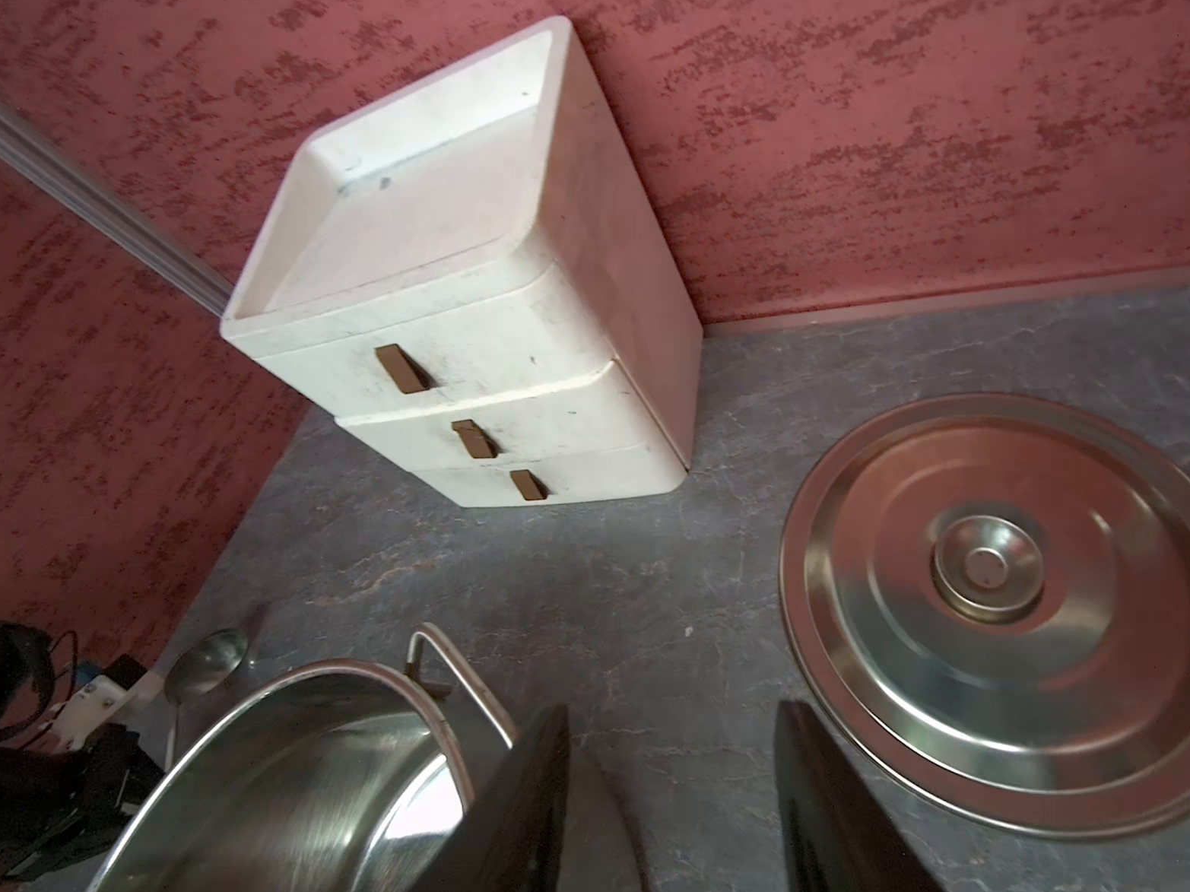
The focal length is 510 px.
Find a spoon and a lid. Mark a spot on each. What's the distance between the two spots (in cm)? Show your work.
Spoon: at (204, 666), depth ≈ 56.6 cm
Lid: at (1031, 628), depth ≈ 30.1 cm
Gap across the image ≈ 73.7 cm
Depth gap = 56.6 - 30.1 = 26.5 cm
Straight-line distance = √(gap across the image² + depth gap²) = √(73.7² + 26.5²) = 78.3 cm
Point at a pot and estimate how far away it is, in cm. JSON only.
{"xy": [311, 805], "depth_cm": 35.5}
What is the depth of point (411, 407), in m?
0.394
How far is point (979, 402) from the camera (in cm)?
39.1
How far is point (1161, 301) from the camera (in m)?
0.384
